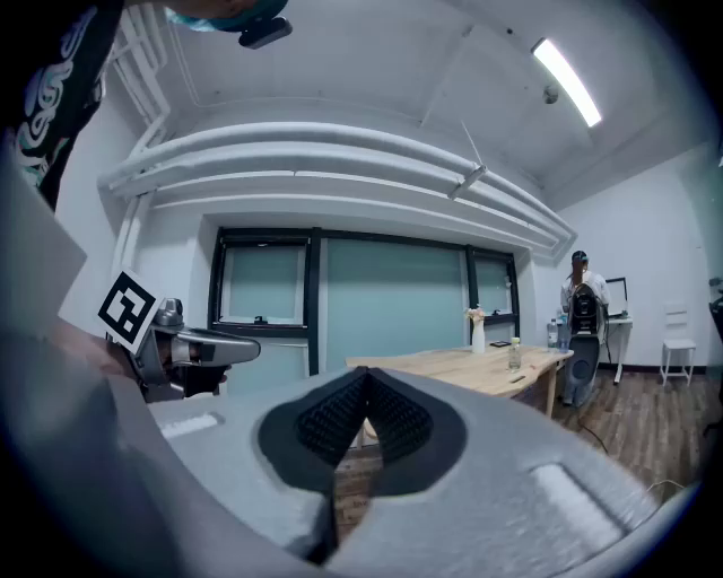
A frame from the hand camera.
**Is it the bottle at (513, 356) or the point at (284, 143) that's farther from the camera?**
The point at (284, 143)

**Tell me how far into the scene the white vase sits, measured from the camera. A rough figure will do.**
1.1m

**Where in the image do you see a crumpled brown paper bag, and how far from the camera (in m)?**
This photo doesn't show any crumpled brown paper bag.

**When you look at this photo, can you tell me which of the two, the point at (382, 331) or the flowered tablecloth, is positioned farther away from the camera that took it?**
I don't see the flowered tablecloth anywhere in the frame.

**In this image, is the point at (392, 295) over 0.7m away from the camera?**
Yes

